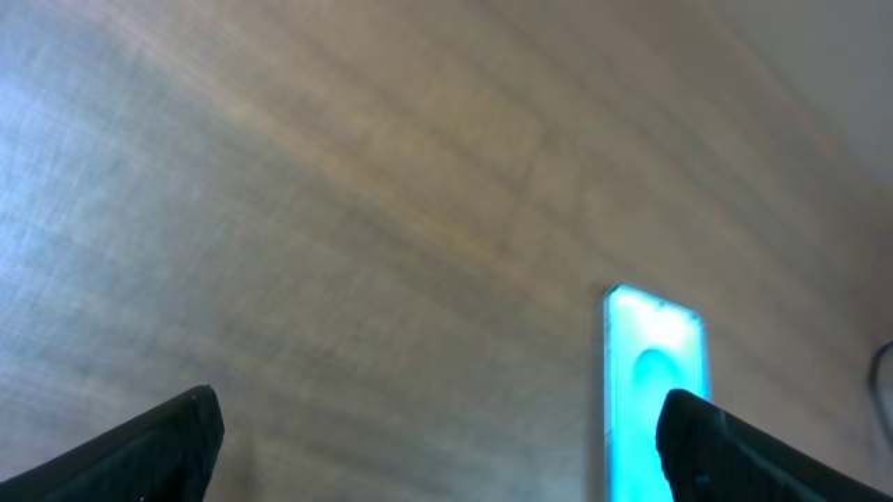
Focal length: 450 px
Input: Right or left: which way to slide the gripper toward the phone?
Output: right
